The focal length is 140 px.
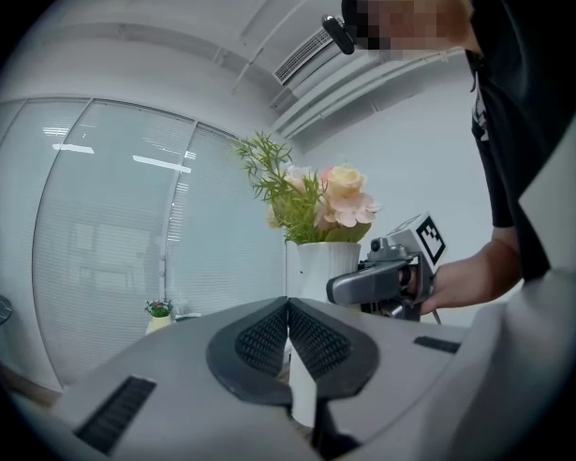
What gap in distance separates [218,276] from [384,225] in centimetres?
142.8

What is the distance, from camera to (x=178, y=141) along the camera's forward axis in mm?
878

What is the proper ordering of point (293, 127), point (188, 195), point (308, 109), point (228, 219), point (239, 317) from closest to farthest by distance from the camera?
point (239, 317)
point (188, 195)
point (228, 219)
point (308, 109)
point (293, 127)

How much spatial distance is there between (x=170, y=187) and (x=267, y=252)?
3.265 ft

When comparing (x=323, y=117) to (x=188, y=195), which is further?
(x=323, y=117)

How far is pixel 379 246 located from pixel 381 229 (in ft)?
3.566

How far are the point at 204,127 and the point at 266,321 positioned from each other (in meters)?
1.607

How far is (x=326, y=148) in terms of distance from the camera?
64.32 inches

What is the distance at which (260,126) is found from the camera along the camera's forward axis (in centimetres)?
150.5

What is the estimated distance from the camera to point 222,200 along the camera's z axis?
1.126 m

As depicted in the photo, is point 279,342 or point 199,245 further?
point 199,245

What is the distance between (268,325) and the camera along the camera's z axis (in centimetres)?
7.9

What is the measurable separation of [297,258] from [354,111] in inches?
78.61

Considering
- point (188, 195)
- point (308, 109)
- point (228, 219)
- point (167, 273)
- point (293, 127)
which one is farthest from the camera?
point (293, 127)

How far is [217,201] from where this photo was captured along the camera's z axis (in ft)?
3.603

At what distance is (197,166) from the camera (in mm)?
997

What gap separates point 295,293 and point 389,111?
2.275 meters

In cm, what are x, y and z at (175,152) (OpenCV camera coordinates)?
(-90.0, -62.5, 86.4)

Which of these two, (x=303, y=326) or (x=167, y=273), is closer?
(x=303, y=326)

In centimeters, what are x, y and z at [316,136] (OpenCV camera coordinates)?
(40.7, -135.8, 179.0)

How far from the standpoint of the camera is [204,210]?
101.6 cm

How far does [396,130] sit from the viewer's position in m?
1.017

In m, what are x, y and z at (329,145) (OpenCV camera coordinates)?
(0.530, -1.089, 1.612)
